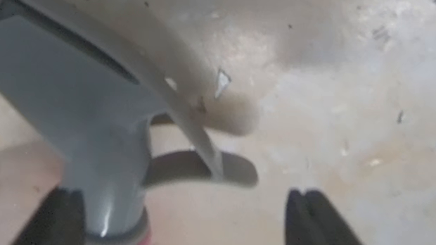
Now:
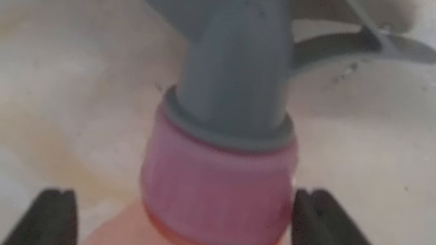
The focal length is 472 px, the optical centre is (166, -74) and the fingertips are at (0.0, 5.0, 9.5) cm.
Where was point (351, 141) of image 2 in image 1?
[189, 222]
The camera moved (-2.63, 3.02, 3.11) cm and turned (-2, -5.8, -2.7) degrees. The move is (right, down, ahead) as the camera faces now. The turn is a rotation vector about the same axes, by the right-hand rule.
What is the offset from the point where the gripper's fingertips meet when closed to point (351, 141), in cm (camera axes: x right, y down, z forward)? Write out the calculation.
In image 1: (189, 222)
Lens distortion: small
With the camera's turn undone = (189, 222) rotated by (2, 5.8, 2.7) degrees = (223, 204)
Disparity in x = 223 - 351 = -128 px
Pixels from centre = 223 - 166 = 57 px
Depth = (focal length * move right - pixels from centre * move ahead) / disparity = (472 * (-2.63) - 57 * 3.11) / (-128) = (-1241.36 - 177.27) / (-128) = -1418.63 / (-128) = 11.1 cm
Right of the camera ≈ 4.3 cm
Down from the camera ≈ 4.7 cm
From the fingertips = (right, down, depth) - fingertips = (4.3, 4.7, 11.1) - (0.0, 5.0, 9.5) = (4.3, -0.3, 1.6) cm
Would closing now pinch that exact spot? no
